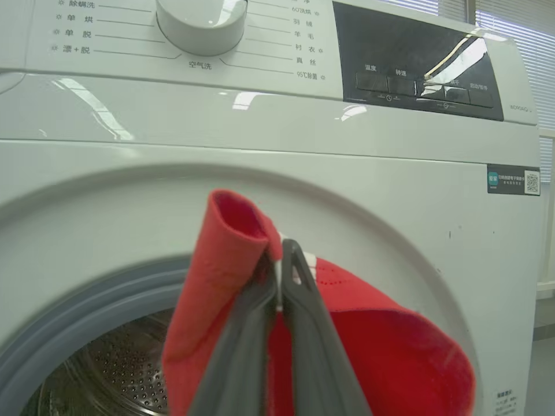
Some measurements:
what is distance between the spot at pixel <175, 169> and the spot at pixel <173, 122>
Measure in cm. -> Around 2.9 centimeters, point to point.
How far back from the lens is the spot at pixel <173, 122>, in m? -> 0.174 meters from the camera.
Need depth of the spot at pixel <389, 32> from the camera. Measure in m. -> Around 0.216 meters.
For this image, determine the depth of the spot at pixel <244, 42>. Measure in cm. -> Its depth is about 18.7 centimeters.
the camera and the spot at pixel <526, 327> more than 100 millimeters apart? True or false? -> true
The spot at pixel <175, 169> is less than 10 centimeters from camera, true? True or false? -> false
